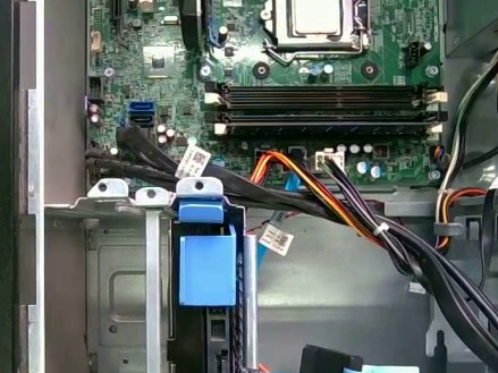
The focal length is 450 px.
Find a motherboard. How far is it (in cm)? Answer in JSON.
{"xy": [237, 51], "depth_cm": 31.3}
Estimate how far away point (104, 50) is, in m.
0.313
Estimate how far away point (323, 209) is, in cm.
26.1
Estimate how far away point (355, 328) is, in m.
0.328
